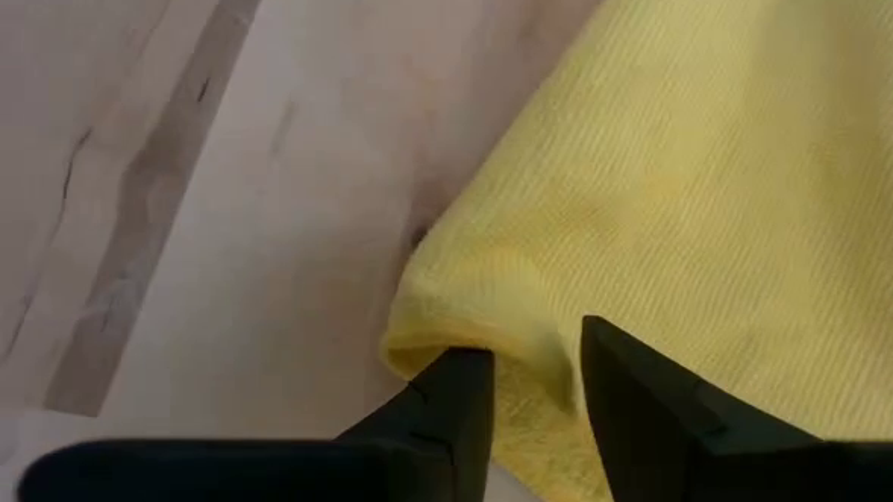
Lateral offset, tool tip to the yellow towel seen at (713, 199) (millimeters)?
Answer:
I'd say 52mm right.
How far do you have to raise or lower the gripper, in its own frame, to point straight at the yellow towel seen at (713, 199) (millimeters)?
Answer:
Go 24mm up.
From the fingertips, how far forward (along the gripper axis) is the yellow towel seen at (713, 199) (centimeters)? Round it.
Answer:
About 4cm along the axis.
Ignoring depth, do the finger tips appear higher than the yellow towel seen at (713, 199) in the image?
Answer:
No.
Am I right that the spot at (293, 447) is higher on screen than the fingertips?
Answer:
No.
